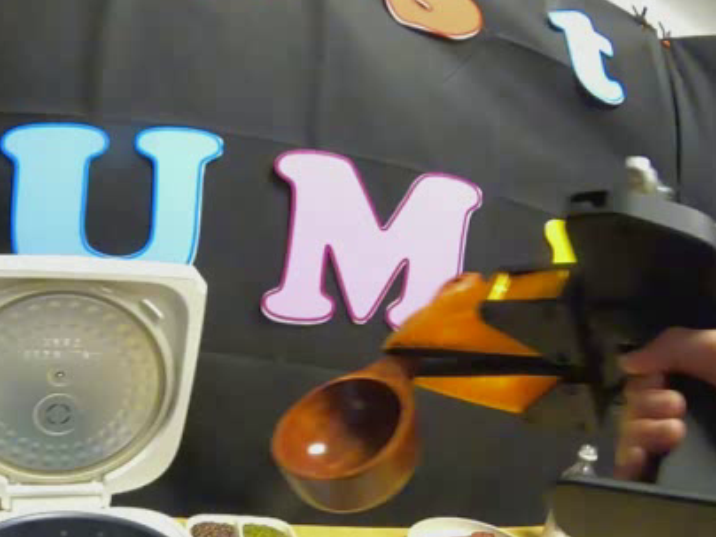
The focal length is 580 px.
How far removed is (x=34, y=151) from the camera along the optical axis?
73.7 cm

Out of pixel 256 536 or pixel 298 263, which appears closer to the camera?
pixel 256 536

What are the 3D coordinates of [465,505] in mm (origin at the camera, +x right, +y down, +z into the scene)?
(226, 462, 953)

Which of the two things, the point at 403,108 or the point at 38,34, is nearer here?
the point at 38,34

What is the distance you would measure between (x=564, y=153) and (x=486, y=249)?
32.4 cm

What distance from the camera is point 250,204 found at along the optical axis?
857 millimetres

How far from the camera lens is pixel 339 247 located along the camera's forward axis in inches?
35.20

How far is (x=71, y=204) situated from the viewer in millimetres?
756

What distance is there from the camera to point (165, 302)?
0.453 meters

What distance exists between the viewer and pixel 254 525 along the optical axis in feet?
2.376

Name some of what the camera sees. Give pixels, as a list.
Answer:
- wooden spoon [348,440]

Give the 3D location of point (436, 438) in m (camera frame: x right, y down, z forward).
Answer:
(0.147, 0.312, 0.929)

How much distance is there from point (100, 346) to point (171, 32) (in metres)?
0.653

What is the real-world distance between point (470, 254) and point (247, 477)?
22.18 inches

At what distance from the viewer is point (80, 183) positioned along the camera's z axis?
0.763 metres

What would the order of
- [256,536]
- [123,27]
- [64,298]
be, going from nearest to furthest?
[64,298], [256,536], [123,27]

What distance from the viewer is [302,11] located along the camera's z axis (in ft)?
2.948

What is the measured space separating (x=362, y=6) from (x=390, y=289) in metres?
0.574
